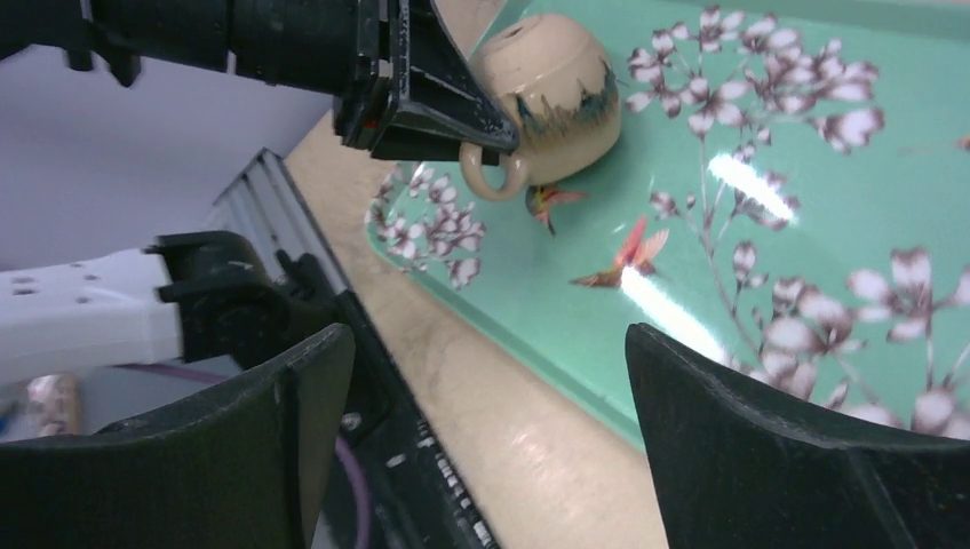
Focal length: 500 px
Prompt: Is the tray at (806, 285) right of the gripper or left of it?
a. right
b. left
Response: a. right

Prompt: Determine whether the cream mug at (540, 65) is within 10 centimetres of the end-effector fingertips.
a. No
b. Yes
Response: a. No

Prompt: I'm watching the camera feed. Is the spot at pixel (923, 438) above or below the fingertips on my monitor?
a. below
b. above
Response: a. below

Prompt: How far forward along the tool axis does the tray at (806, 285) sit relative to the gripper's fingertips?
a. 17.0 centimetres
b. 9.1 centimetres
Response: b. 9.1 centimetres

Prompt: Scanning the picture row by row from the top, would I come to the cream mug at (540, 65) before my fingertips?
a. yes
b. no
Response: a. yes

